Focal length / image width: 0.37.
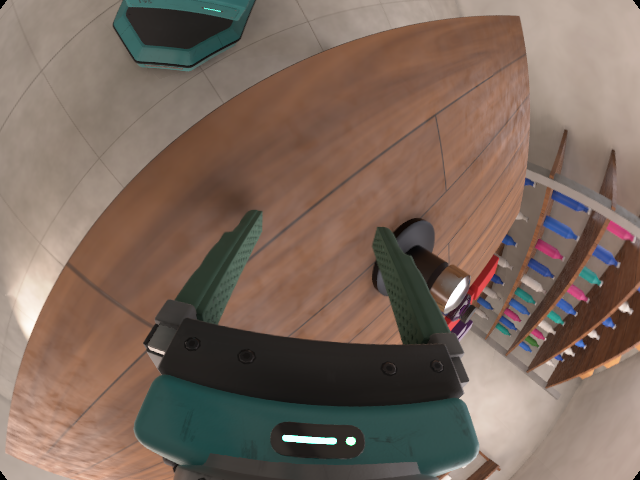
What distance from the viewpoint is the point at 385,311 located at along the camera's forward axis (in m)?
0.367

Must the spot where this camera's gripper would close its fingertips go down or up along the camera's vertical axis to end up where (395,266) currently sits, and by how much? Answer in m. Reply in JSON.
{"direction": "down", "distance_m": 0.022}

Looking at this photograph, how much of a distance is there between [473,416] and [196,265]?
4.400m

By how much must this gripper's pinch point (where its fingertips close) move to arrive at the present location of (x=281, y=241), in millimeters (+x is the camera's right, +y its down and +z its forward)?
(-32, 9, 34)

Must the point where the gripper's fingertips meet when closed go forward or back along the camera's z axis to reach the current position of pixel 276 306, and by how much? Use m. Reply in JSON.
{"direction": "forward", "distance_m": 0.066}

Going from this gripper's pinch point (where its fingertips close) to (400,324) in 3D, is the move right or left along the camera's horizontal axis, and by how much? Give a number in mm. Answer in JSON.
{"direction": "right", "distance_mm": 38}

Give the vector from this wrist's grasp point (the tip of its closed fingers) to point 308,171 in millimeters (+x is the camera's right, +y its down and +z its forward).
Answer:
(-8, -47, 17)

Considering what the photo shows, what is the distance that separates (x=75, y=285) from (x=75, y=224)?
3.048 feet

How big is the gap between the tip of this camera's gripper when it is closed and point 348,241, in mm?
84

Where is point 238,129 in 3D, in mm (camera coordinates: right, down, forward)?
(-55, -75, 142)

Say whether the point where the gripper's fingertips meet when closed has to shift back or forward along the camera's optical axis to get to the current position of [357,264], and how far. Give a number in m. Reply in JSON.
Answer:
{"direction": "forward", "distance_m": 0.103}

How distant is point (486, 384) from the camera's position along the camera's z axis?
2.704 m

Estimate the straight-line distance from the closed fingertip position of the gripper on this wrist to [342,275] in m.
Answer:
0.112

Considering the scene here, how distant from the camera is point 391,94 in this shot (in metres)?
0.189

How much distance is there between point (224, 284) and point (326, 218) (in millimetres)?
135

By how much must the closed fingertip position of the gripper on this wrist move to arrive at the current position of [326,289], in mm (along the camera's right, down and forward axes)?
(8, 63, 94)

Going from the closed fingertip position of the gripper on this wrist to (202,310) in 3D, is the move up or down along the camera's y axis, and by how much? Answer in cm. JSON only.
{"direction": "down", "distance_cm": 3.3}

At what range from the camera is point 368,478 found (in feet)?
0.079

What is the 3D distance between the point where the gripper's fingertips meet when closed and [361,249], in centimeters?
10.7

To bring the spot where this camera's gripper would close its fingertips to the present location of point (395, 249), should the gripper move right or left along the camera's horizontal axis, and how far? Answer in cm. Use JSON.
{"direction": "right", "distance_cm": 4.6}
